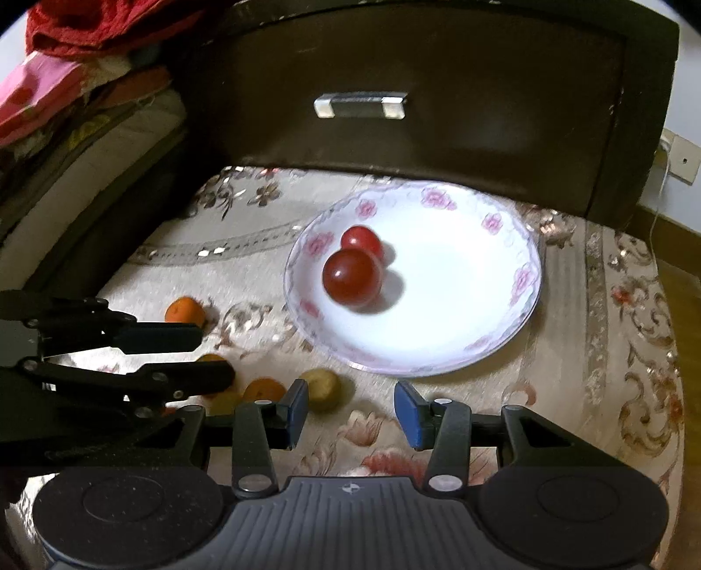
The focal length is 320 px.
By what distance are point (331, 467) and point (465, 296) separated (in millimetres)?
146

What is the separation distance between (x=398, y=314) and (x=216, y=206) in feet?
0.929

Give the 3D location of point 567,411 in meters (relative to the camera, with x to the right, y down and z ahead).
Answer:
(0.133, 0.063, 0.162)

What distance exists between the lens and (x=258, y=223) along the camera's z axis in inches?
13.00

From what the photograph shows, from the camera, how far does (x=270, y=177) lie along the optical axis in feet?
1.221

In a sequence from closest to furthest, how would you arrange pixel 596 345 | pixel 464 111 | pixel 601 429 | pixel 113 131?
pixel 601 429 → pixel 596 345 → pixel 464 111 → pixel 113 131

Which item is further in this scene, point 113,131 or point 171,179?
point 171,179

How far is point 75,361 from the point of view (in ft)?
0.829

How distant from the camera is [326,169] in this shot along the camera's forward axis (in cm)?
35.6

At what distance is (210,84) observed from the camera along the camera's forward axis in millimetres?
305

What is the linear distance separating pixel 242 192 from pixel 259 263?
144 millimetres

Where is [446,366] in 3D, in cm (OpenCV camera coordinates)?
(4.9, 3.0, 16.4)

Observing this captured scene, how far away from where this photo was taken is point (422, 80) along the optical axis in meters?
0.223

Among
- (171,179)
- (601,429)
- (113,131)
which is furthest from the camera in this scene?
(171,179)

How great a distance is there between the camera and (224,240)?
0.324m

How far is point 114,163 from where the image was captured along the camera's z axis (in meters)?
0.300

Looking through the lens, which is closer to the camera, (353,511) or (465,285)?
(353,511)

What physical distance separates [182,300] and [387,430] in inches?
7.40

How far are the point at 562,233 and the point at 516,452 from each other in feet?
0.846

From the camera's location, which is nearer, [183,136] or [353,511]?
[353,511]

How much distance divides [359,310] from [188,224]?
267 millimetres

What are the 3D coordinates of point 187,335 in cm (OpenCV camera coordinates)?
(-9.8, 1.6, 17.5)

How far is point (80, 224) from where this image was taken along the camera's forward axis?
28.2 cm
